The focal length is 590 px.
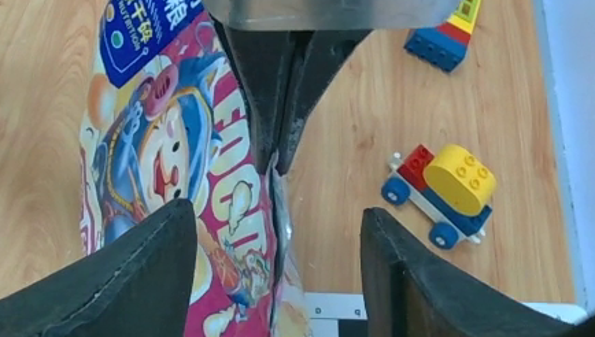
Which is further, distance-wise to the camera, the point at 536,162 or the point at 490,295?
the point at 536,162

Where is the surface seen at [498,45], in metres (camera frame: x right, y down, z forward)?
(0.252, -0.154, 0.729)

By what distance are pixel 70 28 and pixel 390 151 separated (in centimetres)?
34.1

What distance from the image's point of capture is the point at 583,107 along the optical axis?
69.3 centimetres

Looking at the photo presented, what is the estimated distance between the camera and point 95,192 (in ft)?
1.259

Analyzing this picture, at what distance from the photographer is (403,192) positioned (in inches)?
22.83

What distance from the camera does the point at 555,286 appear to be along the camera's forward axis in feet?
2.036

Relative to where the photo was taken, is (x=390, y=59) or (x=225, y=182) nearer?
(x=225, y=182)

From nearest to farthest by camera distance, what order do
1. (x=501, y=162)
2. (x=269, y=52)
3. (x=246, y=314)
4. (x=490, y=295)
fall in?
(x=490, y=295) < (x=269, y=52) < (x=246, y=314) < (x=501, y=162)

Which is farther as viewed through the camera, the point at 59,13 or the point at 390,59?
the point at 390,59

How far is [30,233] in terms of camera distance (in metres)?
0.480

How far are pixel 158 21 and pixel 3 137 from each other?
0.755ft

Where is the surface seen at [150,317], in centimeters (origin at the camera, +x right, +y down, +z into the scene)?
(-2.6, 2.6, 10.5)

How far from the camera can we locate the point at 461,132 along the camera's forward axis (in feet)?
2.161

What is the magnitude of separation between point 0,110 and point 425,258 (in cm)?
49.7

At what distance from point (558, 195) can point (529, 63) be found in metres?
0.176

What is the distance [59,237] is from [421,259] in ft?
1.444

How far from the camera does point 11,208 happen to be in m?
0.482

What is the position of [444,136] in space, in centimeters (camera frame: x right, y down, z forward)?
(16.3, -3.6, 64.9)

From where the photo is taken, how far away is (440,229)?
58.2cm

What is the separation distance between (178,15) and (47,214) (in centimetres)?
23.9

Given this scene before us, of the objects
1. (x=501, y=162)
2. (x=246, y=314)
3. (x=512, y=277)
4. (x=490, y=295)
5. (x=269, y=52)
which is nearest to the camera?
(x=490, y=295)

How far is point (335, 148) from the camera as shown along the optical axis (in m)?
0.599
